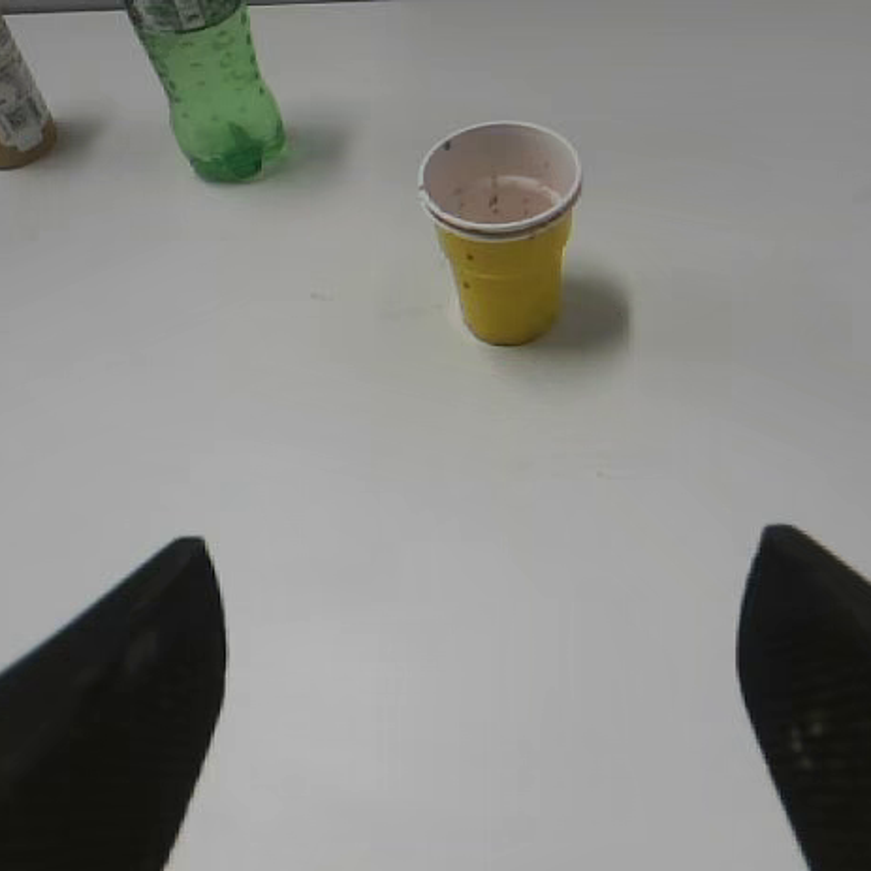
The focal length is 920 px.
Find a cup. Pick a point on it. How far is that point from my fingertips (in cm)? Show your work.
Where the fingertips would meet: pixel (486, 610), depth ≈ 12.1 cm
Cup: pixel (503, 236), depth ≈ 37.4 cm
Ahead = object depth − fingertip depth = 37.4 − 12.1 = 25.3 cm
Right of the fingertips ≈ 0.4 cm
Down from the fingertips ≈ -9.9 cm
Total distance = √(ahead² + right² + down²) = √(25.3² + 0.4² + (-9.9)²) = 27.2 cm
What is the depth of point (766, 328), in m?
0.436
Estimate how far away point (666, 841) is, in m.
0.304
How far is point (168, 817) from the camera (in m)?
0.103
